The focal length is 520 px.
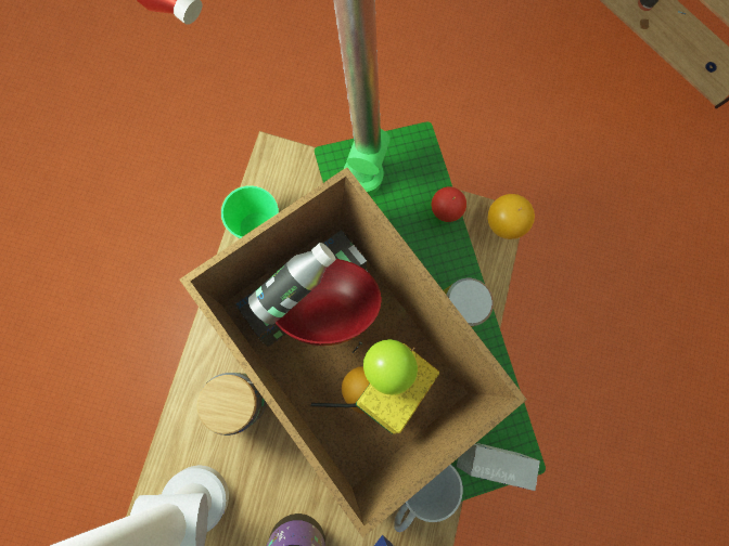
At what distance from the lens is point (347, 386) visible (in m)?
0.793

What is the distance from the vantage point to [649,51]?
6.720 ft

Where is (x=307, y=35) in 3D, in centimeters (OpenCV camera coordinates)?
(-21.1, -88.1, 192.8)

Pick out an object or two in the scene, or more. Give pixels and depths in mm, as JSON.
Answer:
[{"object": "box", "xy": [500, 466], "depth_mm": 771}, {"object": "bowl", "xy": [334, 307], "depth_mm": 780}, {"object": "bottle", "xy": [291, 284], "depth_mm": 656}, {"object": "cup", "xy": [247, 209], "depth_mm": 877}]

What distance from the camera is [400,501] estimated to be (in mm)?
619

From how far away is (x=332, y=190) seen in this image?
708mm

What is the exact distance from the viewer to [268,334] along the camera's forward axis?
78.9 centimetres

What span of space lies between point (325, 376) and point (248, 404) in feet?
0.566

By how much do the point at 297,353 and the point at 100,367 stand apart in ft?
3.523

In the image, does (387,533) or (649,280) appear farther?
(649,280)

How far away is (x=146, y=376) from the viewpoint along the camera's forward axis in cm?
164.2

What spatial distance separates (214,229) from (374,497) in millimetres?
1268

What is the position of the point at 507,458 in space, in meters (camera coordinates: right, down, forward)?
(0.212, 0.277, 0.774)

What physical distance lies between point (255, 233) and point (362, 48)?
260 millimetres

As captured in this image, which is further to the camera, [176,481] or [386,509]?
[176,481]

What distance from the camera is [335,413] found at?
0.842 m

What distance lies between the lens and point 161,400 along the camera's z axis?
1.632 meters

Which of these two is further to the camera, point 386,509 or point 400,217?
point 400,217
